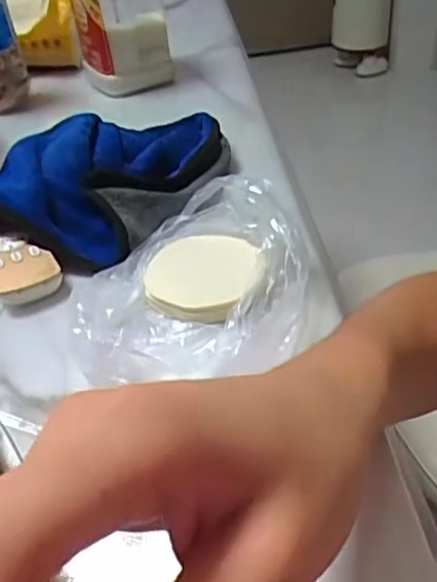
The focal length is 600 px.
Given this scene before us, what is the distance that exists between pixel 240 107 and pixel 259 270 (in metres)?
0.313

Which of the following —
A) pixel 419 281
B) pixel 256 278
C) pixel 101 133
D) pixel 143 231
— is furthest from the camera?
pixel 101 133

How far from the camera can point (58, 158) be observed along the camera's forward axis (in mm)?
485

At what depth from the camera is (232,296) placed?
0.392 m

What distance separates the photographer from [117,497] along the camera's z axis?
0.115 meters

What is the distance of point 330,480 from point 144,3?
640mm

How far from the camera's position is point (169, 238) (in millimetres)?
434

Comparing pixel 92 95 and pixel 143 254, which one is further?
pixel 92 95

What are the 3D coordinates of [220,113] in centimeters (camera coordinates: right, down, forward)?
(0.2, -19.2, 66.5)

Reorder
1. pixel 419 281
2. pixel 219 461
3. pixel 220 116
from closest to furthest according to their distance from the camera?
pixel 219 461, pixel 419 281, pixel 220 116

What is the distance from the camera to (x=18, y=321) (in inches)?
16.00

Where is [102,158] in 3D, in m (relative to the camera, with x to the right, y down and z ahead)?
(-0.094, -0.106, 0.497)

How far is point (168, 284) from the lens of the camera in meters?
0.395

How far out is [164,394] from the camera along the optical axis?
134mm

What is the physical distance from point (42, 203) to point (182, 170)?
122mm

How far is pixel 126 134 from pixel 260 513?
44.1 cm

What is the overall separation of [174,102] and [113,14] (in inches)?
4.50

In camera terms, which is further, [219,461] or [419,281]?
[419,281]

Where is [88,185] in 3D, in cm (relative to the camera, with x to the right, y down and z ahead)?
(-9.9, -8.0, 47.0)

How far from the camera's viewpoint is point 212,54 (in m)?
0.750

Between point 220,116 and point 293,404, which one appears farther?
point 220,116

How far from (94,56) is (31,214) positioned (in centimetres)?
30.2

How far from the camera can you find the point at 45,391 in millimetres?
361
